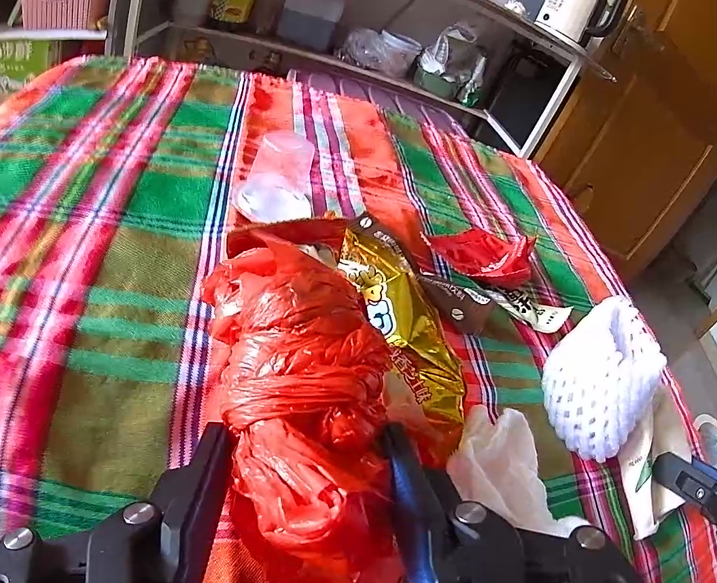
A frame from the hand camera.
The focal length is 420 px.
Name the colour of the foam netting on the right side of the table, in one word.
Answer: White
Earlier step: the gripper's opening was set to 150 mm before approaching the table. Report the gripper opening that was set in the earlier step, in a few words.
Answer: 150 mm
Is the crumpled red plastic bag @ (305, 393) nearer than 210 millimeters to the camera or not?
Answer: Yep.
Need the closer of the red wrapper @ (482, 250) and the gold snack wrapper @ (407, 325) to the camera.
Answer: The gold snack wrapper.
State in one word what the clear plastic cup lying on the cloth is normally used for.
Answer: Drinking
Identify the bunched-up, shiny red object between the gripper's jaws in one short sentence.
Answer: It is a crumpled red plastic bag.
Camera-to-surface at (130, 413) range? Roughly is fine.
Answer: 124 millimeters.
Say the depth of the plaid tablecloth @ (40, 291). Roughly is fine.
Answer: 137 millimeters.
